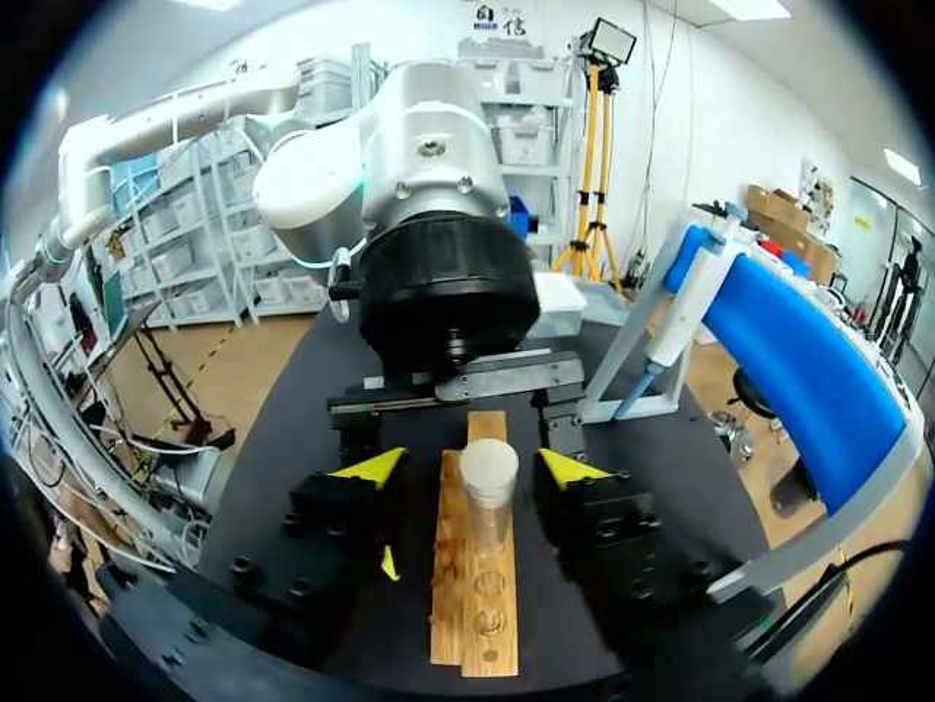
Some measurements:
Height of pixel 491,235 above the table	0.287 metres
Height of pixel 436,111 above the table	0.344 metres
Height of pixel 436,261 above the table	0.283 metres
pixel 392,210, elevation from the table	0.283 metres
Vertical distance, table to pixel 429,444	0.000 metres
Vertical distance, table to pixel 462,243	0.287 metres
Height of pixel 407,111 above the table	0.347 metres
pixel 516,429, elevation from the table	0.000 metres
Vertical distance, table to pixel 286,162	0.328 metres
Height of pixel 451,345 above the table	0.250 metres
